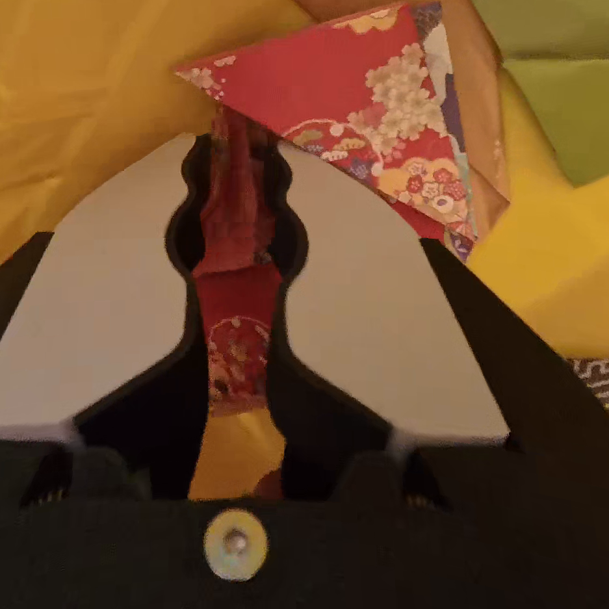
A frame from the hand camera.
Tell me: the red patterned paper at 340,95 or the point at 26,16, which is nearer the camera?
the point at 26,16
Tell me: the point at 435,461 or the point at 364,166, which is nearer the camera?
the point at 435,461
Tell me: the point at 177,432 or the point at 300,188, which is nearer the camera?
the point at 177,432
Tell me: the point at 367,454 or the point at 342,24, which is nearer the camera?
the point at 367,454
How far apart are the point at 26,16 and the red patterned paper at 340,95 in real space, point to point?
about 2.4 inches
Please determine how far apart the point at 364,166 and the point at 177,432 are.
about 2.5 inches
